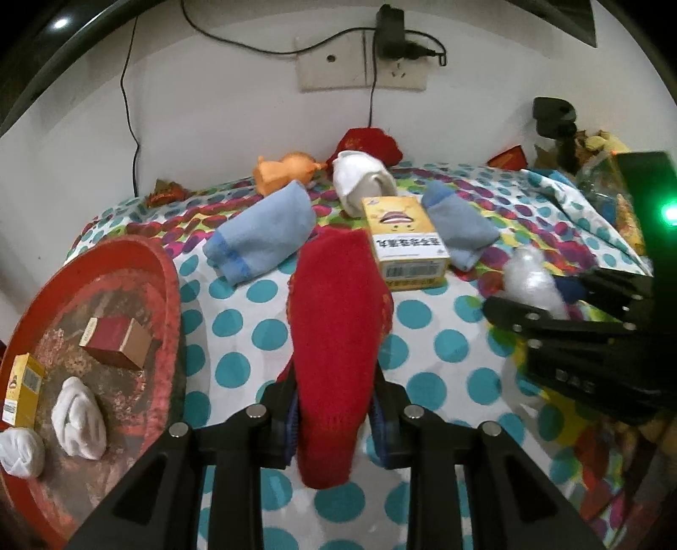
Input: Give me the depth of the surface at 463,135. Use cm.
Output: 31.1 centimetres
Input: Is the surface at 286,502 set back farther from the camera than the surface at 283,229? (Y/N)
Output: N
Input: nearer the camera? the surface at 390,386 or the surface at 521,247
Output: the surface at 390,386
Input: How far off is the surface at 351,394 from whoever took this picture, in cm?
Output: 8.0 centimetres
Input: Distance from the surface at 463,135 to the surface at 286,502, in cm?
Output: 46.4 centimetres
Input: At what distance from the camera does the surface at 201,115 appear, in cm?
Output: 25.6 centimetres
